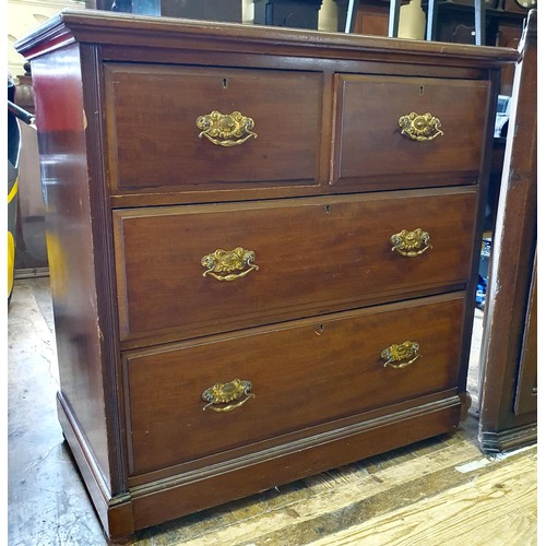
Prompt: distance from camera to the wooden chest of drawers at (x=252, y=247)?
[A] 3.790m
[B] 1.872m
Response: [B]

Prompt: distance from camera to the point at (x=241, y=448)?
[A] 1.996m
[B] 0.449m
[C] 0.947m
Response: [A]

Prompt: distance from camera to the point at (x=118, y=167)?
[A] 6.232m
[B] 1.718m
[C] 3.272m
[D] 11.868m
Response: [B]

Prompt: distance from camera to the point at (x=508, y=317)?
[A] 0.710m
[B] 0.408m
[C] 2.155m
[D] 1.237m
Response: [C]

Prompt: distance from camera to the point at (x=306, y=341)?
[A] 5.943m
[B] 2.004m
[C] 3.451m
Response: [B]

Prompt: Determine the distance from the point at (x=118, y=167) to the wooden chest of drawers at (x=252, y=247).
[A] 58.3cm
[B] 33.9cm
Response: [B]

